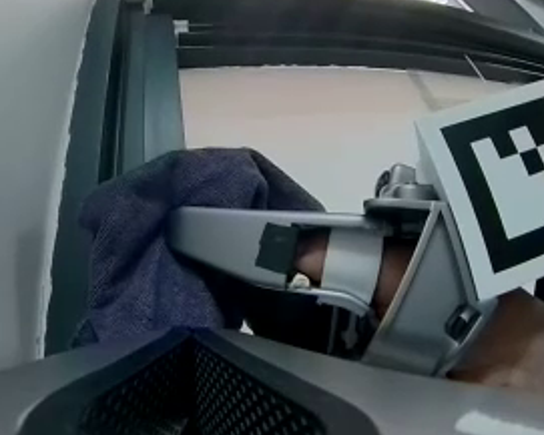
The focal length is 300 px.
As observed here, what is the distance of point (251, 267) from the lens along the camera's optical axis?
0.130 m

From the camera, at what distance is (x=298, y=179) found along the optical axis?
1.057 ft

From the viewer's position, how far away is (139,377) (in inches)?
2.96

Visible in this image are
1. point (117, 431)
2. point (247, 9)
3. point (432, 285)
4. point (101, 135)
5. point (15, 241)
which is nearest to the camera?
point (117, 431)

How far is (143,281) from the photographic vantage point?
0.439 ft

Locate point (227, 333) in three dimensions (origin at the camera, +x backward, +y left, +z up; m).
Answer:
(-0.104, 0.014, -0.041)

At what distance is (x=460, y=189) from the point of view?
0.099m

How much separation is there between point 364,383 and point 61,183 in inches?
7.95

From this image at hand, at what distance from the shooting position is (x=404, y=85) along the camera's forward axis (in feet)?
1.468

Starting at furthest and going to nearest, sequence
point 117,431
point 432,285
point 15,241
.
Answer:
1. point 15,241
2. point 432,285
3. point 117,431

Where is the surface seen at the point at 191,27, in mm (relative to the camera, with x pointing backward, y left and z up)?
(-306, 84, 225)

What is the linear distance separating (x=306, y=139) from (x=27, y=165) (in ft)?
0.937

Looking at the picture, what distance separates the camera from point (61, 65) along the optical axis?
0.608ft

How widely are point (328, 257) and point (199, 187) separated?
0.254 ft

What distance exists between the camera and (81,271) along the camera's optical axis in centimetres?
14.8

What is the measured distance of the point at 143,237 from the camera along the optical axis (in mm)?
140

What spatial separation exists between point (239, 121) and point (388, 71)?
27.7 cm

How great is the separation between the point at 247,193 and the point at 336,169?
0.647 ft

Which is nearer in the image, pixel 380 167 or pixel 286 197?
pixel 286 197

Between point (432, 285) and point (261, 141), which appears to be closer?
point (432, 285)

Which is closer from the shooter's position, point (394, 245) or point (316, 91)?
point (394, 245)

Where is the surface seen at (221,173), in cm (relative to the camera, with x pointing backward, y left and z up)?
(-16.6, 2.7, 2.5)

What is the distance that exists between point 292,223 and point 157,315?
0.073m
